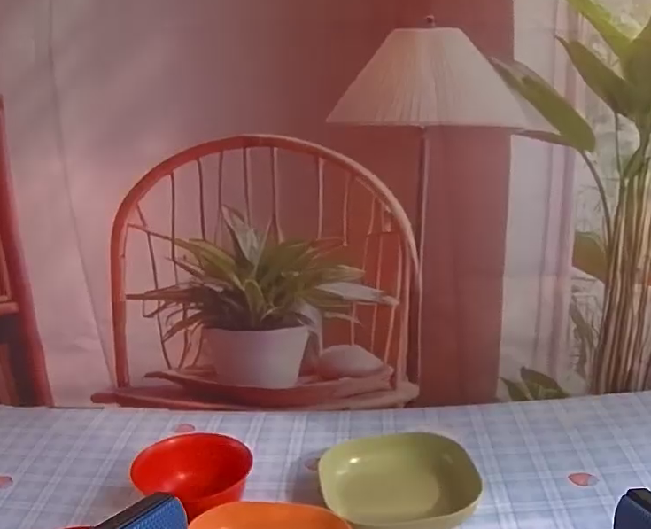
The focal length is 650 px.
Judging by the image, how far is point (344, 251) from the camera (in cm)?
84.3

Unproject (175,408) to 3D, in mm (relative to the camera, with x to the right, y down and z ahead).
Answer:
(-216, 200, 917)

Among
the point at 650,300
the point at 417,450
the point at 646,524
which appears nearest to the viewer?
the point at 646,524

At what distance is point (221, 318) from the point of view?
87.3cm

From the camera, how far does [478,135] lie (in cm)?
79.1

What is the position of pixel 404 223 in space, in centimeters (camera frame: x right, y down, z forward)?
(9.8, -5.1, 83.0)

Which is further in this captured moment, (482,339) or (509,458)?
(482,339)

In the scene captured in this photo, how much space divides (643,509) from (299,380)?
799 millimetres

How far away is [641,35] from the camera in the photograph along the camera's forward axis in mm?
743

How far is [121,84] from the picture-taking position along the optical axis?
78.9 centimetres

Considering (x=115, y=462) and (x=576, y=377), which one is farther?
(x=576, y=377)

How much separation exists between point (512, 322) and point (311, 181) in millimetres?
327

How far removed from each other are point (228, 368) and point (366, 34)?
18.47 inches

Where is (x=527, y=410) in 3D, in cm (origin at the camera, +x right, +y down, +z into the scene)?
(23.8, 17.1, 74.6)

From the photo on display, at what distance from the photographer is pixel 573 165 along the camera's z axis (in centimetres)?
79.8

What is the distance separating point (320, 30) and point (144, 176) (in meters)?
0.282

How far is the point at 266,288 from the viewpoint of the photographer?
2.818 feet

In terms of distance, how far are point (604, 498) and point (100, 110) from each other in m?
0.733

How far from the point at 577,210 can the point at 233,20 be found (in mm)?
493

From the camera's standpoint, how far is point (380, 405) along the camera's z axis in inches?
35.72

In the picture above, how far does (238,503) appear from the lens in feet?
1.807

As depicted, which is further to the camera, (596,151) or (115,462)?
(596,151)

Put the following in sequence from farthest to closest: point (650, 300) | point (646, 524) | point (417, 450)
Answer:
1. point (650, 300)
2. point (417, 450)
3. point (646, 524)
